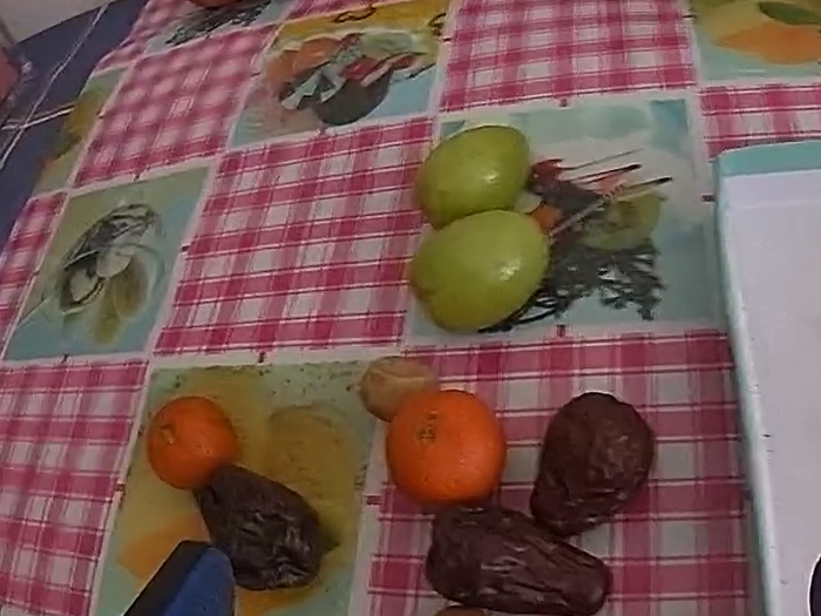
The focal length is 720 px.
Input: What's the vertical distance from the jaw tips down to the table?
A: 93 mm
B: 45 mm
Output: A
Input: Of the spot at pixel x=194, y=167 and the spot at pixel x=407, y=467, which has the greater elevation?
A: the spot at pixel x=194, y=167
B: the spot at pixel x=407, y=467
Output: B
